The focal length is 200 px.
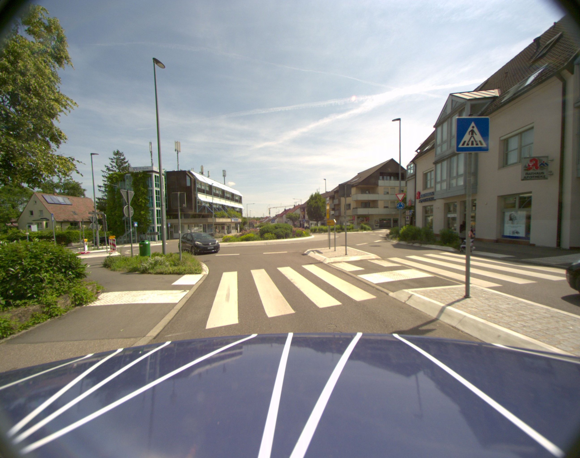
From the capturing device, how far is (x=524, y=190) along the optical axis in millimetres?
10175

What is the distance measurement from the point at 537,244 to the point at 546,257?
7.79 feet

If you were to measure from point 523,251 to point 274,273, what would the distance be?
11.3 meters

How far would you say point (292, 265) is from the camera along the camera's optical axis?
908 cm

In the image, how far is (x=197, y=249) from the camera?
12939mm

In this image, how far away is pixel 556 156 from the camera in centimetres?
881

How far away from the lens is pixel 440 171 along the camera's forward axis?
1597cm

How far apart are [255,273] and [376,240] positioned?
15.1 metres

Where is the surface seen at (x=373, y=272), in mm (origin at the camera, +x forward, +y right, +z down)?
(6947, 2804, 1388)

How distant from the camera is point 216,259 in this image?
11622mm

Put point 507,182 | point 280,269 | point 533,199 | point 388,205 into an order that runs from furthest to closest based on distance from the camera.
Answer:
point 388,205
point 507,182
point 533,199
point 280,269

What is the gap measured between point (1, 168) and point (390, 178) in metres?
48.2

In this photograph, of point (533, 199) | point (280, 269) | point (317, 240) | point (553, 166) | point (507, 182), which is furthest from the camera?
point (317, 240)

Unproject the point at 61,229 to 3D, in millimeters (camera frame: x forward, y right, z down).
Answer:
(38659, -43613, -388)

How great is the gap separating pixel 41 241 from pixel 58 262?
55963mm

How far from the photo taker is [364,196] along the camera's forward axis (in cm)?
3972

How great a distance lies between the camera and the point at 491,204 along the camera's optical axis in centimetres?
1212

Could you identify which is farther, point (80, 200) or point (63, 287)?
point (80, 200)

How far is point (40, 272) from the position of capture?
361cm

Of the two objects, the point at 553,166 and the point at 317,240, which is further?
the point at 317,240

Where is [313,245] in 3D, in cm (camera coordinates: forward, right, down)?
(1651, 181, 119)

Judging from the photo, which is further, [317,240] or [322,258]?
[317,240]

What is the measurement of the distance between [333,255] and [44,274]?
371 inches
